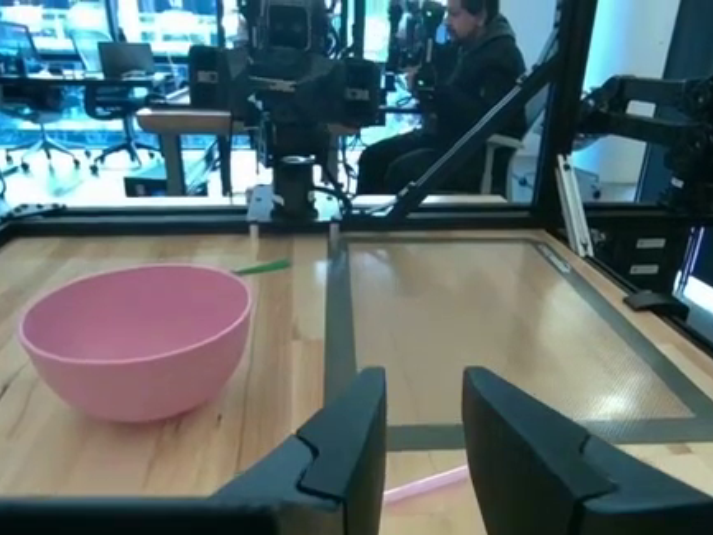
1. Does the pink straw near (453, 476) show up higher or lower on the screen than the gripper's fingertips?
Lower.
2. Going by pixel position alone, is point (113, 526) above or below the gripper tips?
Below.
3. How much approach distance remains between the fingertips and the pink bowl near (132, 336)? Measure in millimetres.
300 millimetres.
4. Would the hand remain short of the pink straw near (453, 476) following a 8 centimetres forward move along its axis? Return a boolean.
True
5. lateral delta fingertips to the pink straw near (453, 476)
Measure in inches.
1.4 inches to the right.
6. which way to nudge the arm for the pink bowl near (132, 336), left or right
Left.
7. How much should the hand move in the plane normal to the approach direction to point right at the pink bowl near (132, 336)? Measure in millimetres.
212 millimetres to the left; 120 millimetres down.
